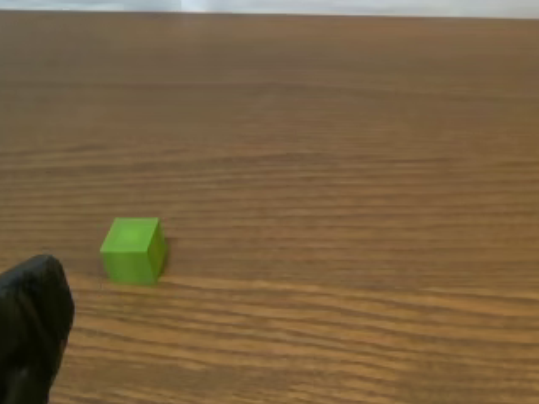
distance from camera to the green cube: 31.0 centimeters
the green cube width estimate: 3.4 centimeters
